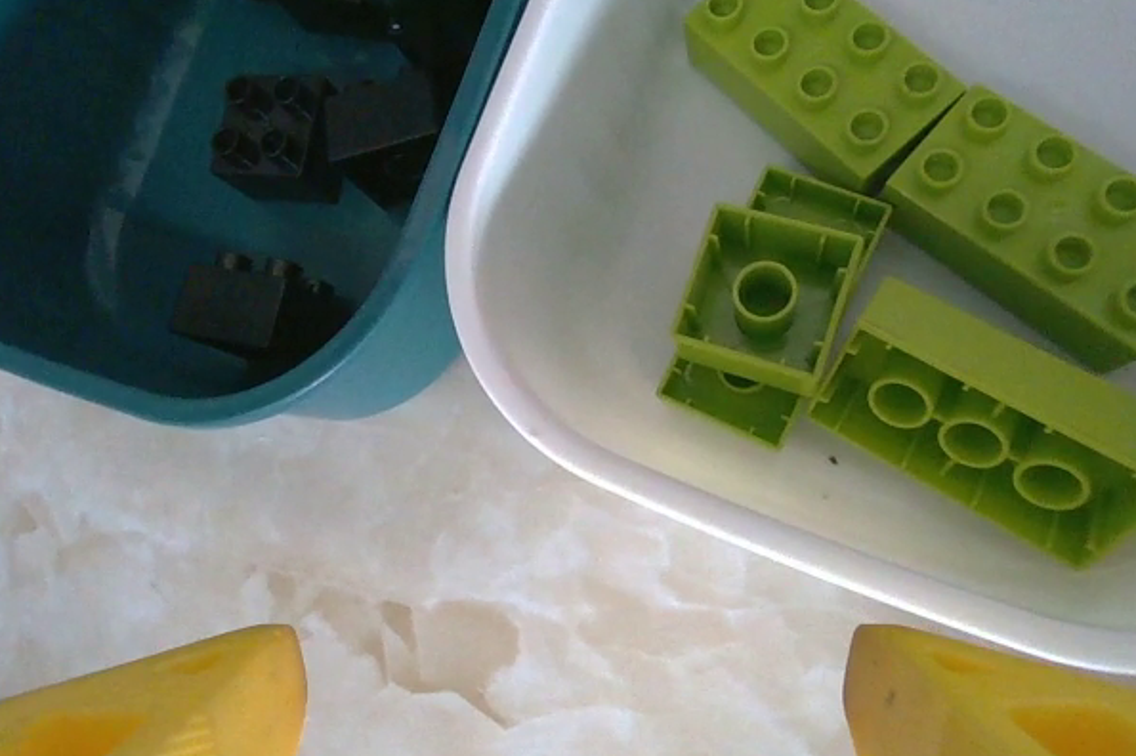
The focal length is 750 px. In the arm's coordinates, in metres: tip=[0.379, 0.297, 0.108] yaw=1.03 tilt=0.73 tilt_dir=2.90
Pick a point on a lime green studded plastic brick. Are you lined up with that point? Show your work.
Lime green studded plastic brick: pixel (1043, 447)
Where the gripper would land if lowered straight down: (675, 616)
Offset right in the image ≈ 0.076 m
Offset up in the image ≈ 0.034 m
Image right, in the arm's axes = (cos(yaw), sin(yaw)) = (cos(1.03), sin(1.03)) = (0.515, 0.857)
Image up, in the arm's axes = (-sin(yaw), cos(yaw)) = (-0.857, 0.515)
Move = offset right × image right + offset up × image up = 0.076 × (0.515, 0.857) + 0.034 × (-0.857, 0.515) = (0.010, 0.083) m
New position = tip + move = (0.379, 0.297) + (0.010, 0.083) = (0.389, 0.380) m
Length of the move = √(0.010² + 0.083²) = 0.084 m
Lined up (within 0.02 m)? 0.084 ≥ 0.02, so no
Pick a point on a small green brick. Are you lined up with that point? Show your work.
Small green brick: pixel (772, 281)
Where the gripper would land if lowered straight down: (675, 616)
Offset right in the image ≈ 0.028 m
Offset up in the image ≈ 0.070 m
Image right, in the arm's axes = (cos(yaw), sin(yaw)) = (cos(1.03), sin(1.03)) = (0.515, 0.857)
Image up, in the arm's axes = (-sin(yaw), cos(yaw)) = (-0.857, 0.515)
Move = offset right × image right + offset up × image up = 0.028 × (0.515, 0.857) + 0.070 × (-0.857, 0.515) = (-0.046, 0.060) m
New position = tip + move = (0.379, 0.297) + (-0.046, 0.060) = (0.333, 0.357) m
Length of the move = √((-0.046)² + 0.060²) = 0.076 m
Lined up (within 0.02 m)? 0.076 ≥ 0.02, so no
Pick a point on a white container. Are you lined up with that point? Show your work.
White container: pixel (606, 147)
Where the gripper would land if lowered straight down: (675, 616)
Offset right in the image ≈ -0.010 m
Offset up in the image ≈ 0.115 m
Image right, in the arm's axes = (cos(yaw), sin(yaw)) = (cos(1.03), sin(1.03)) = (0.515, 0.857)
Image up, in the arm's axes = (-sin(yaw), cos(yaw)) = (-0.857, 0.515)
Move = offset right × image right + offset up × image up = -0.010 × (0.515, 0.857) + 0.115 × (-0.857, 0.515) = (-0.104, 0.051) m
New position = tip + move = (0.379, 0.297) + (-0.104, 0.051) = (0.275, 0.348) m
Length of the move = √((-0.104)² + 0.051²) = 0.116 m
Lined up (within 0.02 m)? 0.116 ≥ 0.02, so no
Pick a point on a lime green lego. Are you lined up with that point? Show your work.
Lime green lego: pixel (802, 56)
Where the gripper would land if lowered straight down: (675, 616)
Offset right in the image ≈ 0.039 m
Offset up in the image ≈ 0.131 m
Image right, in the arm's axes = (cos(yaw), sin(yaw)) = (cos(1.03), sin(1.03)) = (0.515, 0.857)
Image up, in the arm's axes = (-sin(yaw), cos(yaw)) = (-0.857, 0.515)
Move = offset right × image right + offset up × image up = 0.039 × (0.515, 0.857) + 0.131 × (-0.857, 0.515) = (-0.092, 0.101) m
New position = tip + move = (0.379, 0.297) + (-0.092, 0.101) = (0.287, 0.398) m
Length of the move = √((-0.092)² + 0.101²) = 0.137 m
Lined up (within 0.02 m)? 0.137 ≥ 0.02, so no
